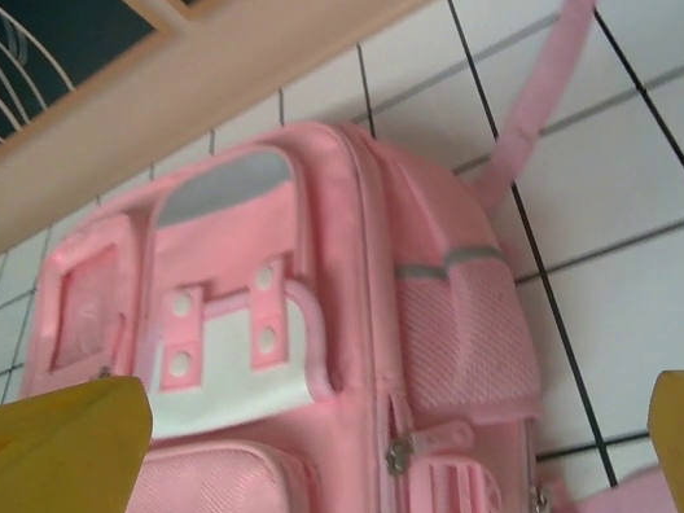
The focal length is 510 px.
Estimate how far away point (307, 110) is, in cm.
51.4
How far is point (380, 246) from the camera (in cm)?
27.8
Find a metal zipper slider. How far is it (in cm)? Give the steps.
Location: (455, 434)
Opposite edges: (386, 460), (470, 429)
Size in pixels = √((470 − 386)² + (460 − 429)²) = 90 px
Physical size ≈ 4.1 cm
Distance from the camera = focal length × physical size ÷ size in pixels = 510 × 4.1 ÷ 90 = 23.2 cm
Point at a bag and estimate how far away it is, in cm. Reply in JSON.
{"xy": [305, 297], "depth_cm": 25.7}
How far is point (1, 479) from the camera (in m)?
0.061
